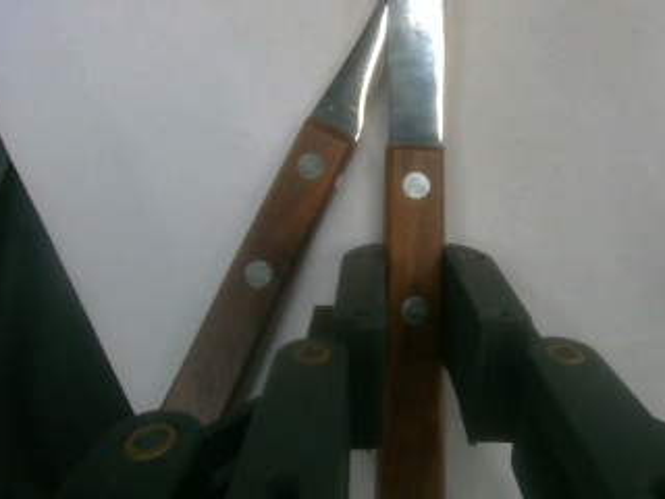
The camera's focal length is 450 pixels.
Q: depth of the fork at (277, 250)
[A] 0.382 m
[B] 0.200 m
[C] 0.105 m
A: C
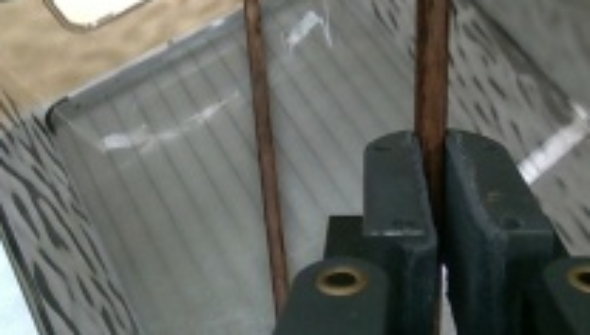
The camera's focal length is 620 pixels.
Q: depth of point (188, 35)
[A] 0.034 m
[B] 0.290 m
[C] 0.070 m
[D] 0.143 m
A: B
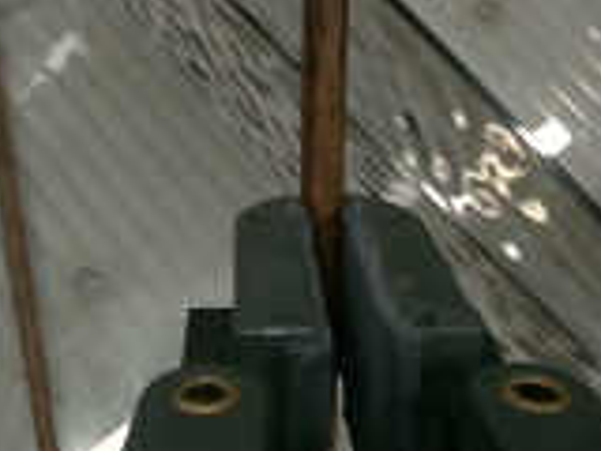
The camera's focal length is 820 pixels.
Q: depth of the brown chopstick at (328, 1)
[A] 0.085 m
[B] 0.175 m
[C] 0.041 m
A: A
